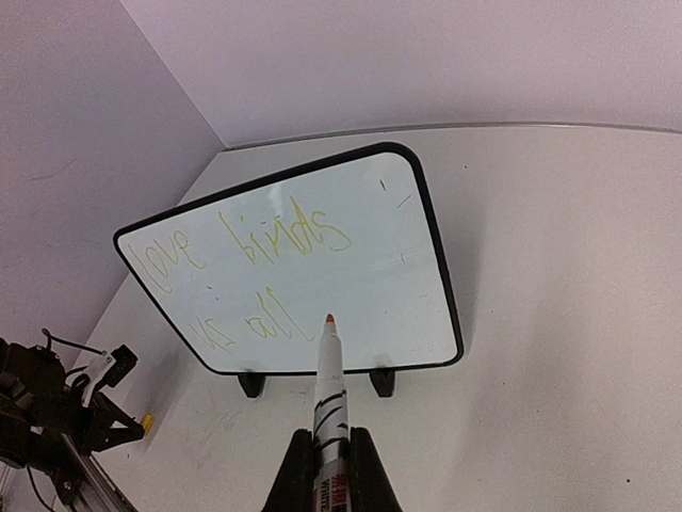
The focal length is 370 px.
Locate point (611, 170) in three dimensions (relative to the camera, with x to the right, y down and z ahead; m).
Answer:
(0.358, -0.111, 0.370)

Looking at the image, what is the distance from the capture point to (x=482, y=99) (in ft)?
1.721

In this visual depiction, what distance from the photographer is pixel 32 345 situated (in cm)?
56.0

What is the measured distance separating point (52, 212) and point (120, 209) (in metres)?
0.160

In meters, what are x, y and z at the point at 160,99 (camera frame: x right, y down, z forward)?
(-0.411, -0.374, 0.756)

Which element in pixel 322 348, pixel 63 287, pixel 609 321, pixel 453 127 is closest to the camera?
pixel 322 348

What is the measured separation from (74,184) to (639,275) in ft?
3.037

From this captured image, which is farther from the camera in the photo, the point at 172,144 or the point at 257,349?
the point at 172,144

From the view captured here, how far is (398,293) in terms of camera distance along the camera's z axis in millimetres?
280

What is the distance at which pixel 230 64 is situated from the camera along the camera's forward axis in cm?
68.1

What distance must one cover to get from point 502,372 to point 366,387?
135 mm

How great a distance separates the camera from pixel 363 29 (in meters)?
0.510

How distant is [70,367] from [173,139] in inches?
22.60

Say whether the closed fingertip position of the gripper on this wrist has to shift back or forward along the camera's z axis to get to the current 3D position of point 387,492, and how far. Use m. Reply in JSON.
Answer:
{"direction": "back", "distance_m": 0.030}

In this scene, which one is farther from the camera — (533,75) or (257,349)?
(533,75)

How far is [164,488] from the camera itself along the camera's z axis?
365 millimetres

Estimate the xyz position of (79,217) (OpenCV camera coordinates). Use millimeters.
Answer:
(-526, -82, 636)

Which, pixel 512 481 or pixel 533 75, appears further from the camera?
pixel 533 75

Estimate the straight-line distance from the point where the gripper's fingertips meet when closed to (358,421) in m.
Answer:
0.265

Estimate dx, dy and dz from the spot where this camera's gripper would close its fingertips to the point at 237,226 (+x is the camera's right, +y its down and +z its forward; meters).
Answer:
(-0.075, -0.074, 0.179)

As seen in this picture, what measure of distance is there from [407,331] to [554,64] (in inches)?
17.35

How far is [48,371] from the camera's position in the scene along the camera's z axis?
11.57 inches

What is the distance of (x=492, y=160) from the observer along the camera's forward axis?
46.9 centimetres

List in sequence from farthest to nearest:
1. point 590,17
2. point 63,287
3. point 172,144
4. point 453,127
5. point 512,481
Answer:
point 172,144
point 63,287
point 453,127
point 590,17
point 512,481

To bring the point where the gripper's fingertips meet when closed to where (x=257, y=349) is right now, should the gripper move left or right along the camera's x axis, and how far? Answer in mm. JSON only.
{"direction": "left", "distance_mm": 80}

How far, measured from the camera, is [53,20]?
0.499m

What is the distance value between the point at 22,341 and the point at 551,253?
35.33 inches
